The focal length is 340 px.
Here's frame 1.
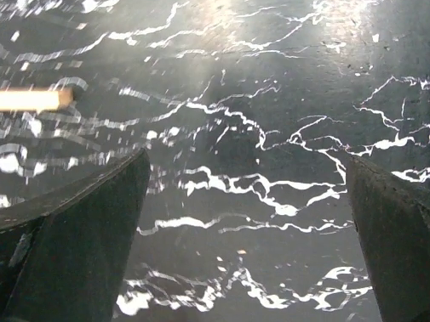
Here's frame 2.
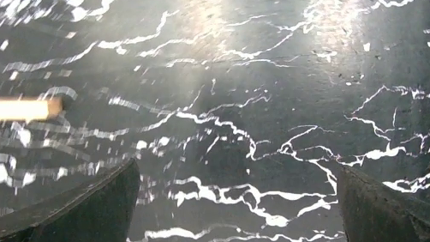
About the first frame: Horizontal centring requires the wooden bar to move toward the right.
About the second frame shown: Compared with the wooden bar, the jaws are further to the right in the image.
